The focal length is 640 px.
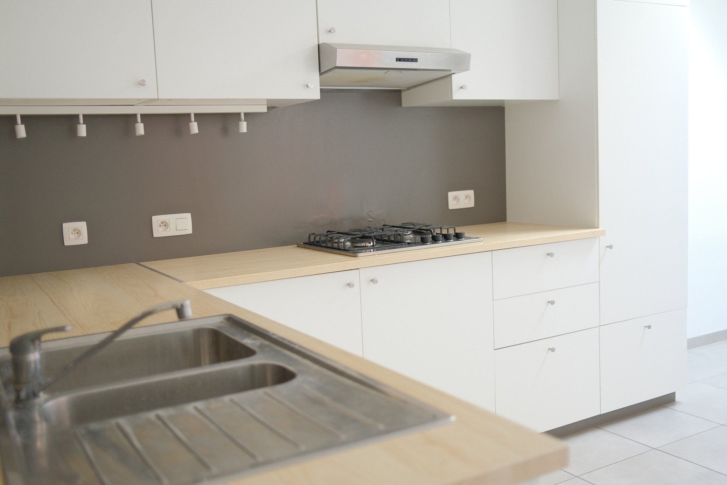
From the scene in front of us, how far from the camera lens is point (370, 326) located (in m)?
2.37

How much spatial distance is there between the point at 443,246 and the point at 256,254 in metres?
0.76

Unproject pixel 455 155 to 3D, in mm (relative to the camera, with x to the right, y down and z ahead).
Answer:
(469, -446, 3285)

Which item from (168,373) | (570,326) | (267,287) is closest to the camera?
(168,373)

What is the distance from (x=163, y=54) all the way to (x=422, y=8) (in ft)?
3.59

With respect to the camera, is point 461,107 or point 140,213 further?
point 461,107

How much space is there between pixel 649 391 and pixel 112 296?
252 cm

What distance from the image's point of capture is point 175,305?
1.01m

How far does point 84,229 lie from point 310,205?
0.94m

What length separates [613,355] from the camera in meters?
2.98

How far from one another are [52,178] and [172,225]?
469 millimetres

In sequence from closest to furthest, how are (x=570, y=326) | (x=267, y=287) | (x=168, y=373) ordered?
(x=168, y=373), (x=267, y=287), (x=570, y=326)

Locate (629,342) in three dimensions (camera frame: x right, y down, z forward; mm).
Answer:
(1254, 471, 3029)

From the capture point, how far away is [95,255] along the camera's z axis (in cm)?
248

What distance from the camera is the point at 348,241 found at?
2.50 m

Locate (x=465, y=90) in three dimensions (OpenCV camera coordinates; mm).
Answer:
(445, -664, 2818)

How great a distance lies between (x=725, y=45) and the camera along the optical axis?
4.04 m

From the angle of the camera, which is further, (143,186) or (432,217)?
(432,217)

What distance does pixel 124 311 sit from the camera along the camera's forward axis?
5.17 feet

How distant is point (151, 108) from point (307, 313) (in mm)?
965

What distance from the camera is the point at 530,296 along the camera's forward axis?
2.72 m

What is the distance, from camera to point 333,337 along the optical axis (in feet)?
7.54
